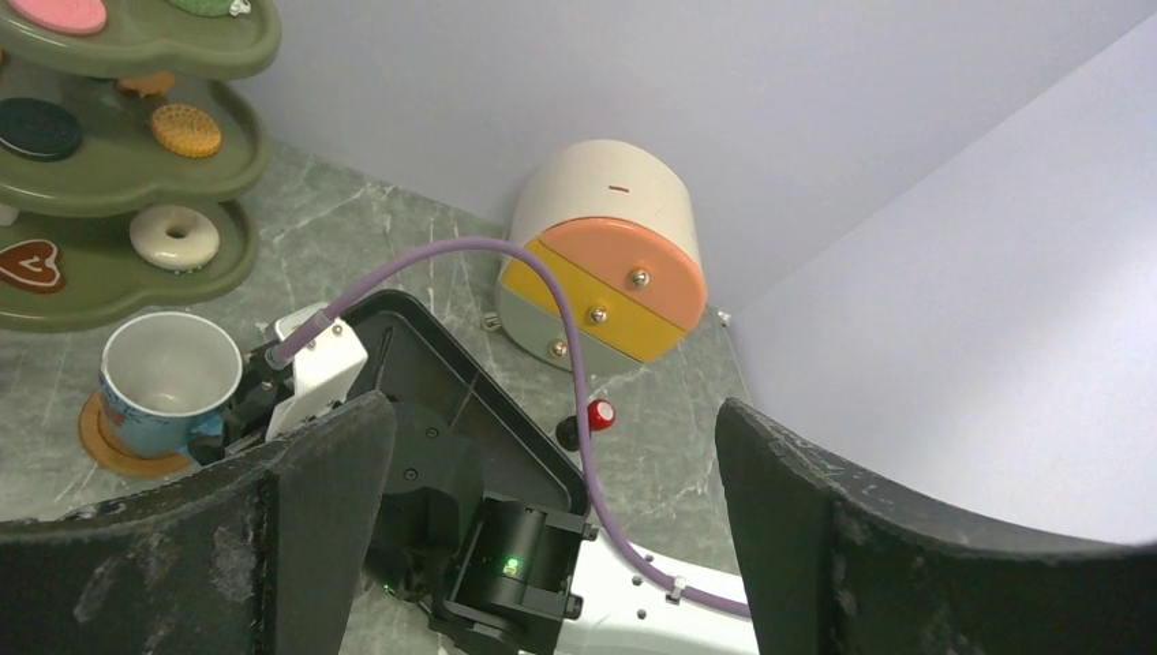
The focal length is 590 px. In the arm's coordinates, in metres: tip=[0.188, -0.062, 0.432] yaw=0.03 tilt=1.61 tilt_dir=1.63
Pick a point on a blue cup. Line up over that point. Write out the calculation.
Blue cup: pixel (171, 360)
Going straight down, the gripper lands: below the image
Gap right in the image ≈ -0.110 m
Gap up in the image ≈ 0.186 m
Image right, in the arm's axes = (cos(yaw), sin(yaw)) = (cos(0.03), sin(0.03)) = (1.000, 0.030)
Image up, in the arm's axes = (-sin(yaw), cos(yaw)) = (-0.030, 1.000)
Move = gap right × image right + gap up × image up = -0.110 × (1.000, 0.030) + 0.186 × (-0.030, 1.000) = (-0.116, 0.183) m
Target = tip + move = (0.188, -0.062) + (-0.116, 0.183) = (0.072, 0.121) m
Length of the move = √((-0.116)² + 0.183²) = 0.217 m
Already lined up (within 0.02 m)? 0.217 ≥ 0.02, so no
